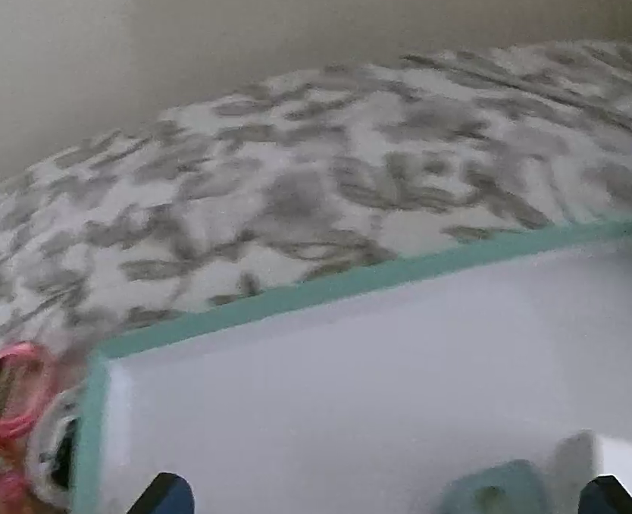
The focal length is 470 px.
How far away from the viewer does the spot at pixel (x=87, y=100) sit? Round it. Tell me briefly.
49 centimetres, roughly.
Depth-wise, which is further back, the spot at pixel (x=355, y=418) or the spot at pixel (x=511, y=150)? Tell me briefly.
Looks like the spot at pixel (x=511, y=150).
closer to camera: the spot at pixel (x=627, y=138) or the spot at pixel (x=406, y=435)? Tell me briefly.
The spot at pixel (x=406, y=435) is closer to the camera.
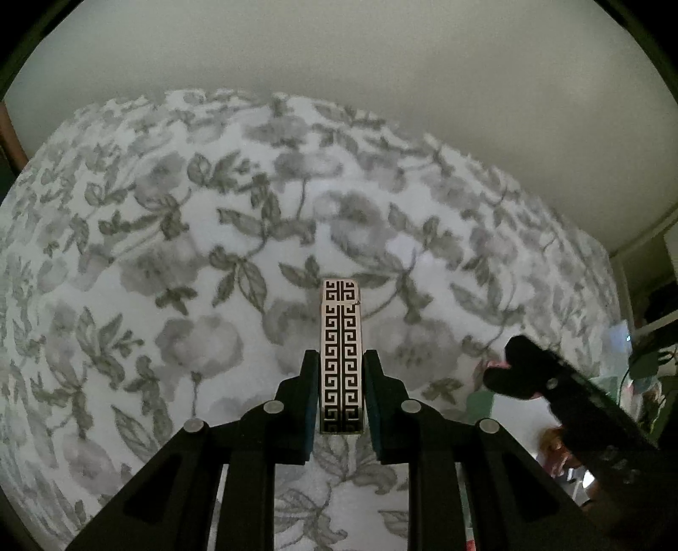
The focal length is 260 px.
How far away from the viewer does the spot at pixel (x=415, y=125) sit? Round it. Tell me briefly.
31 centimetres, roughly.
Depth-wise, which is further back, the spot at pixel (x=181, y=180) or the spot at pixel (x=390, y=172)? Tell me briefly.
Looks like the spot at pixel (x=390, y=172).
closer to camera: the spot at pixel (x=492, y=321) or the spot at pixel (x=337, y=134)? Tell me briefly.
The spot at pixel (x=492, y=321) is closer to the camera.
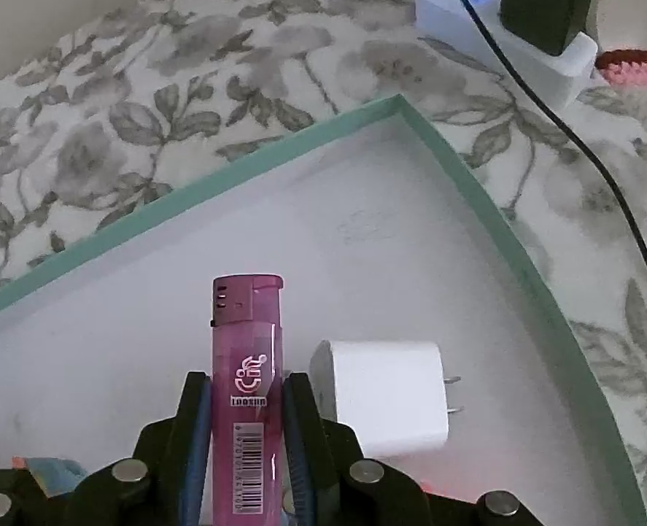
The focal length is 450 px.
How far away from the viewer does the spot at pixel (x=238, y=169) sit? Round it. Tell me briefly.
21 centimetres, roughly.
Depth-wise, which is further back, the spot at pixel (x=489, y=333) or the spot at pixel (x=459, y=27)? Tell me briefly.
Looks like the spot at pixel (x=459, y=27).
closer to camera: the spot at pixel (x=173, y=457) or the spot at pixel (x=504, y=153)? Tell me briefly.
The spot at pixel (x=173, y=457) is closer to the camera.
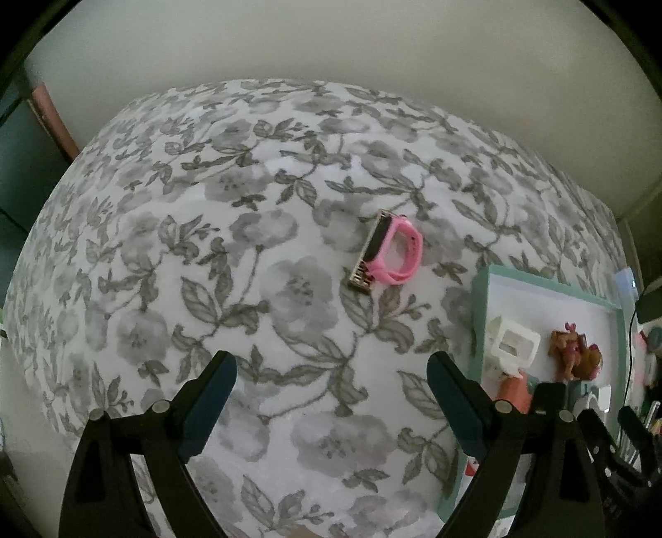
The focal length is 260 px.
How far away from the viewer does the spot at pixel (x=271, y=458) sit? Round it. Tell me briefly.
16 centimetres, roughly.
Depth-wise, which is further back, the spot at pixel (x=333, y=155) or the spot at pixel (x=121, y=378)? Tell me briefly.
Looks like the spot at pixel (x=333, y=155).
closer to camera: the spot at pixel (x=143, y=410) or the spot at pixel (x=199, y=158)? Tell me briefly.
The spot at pixel (x=143, y=410) is closer to the camera.
